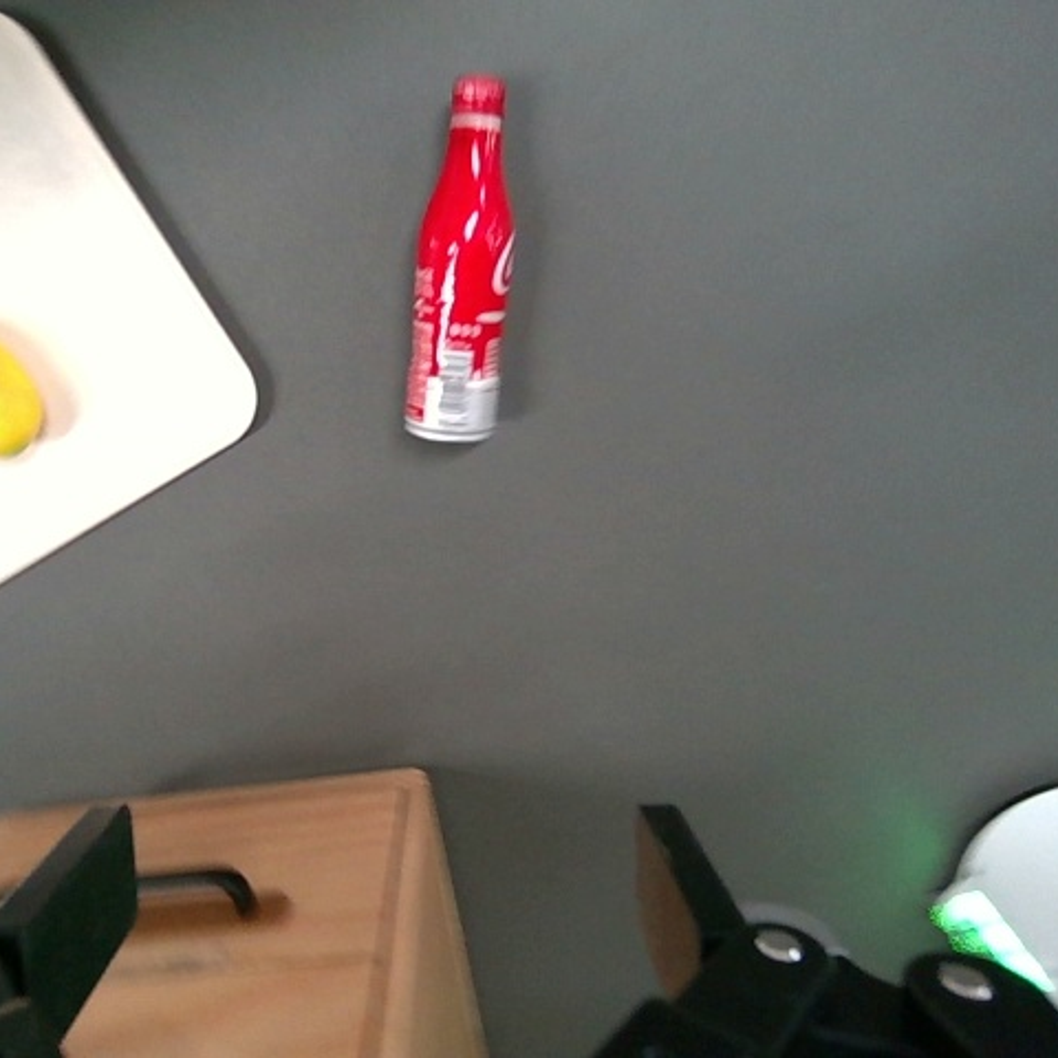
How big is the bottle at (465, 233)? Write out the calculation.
Real size ≈ 18.6 cm
Opposite edges: (451, 441), (477, 77)
Size in pixels = √((477 − 451)² + (441 − 77)²) = 365 px
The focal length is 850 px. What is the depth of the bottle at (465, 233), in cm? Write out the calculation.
Depth = focal length × real size / size in pixels = 850 × 18.6 / 365 = 43.3 cm
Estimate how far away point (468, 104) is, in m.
0.43
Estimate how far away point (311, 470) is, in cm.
52.2
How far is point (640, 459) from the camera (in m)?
0.52
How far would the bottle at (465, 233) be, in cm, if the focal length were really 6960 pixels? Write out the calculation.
Depth = focal length × real size / size in pixels = 6960 × 18.6 / 365 = 354.7 cm
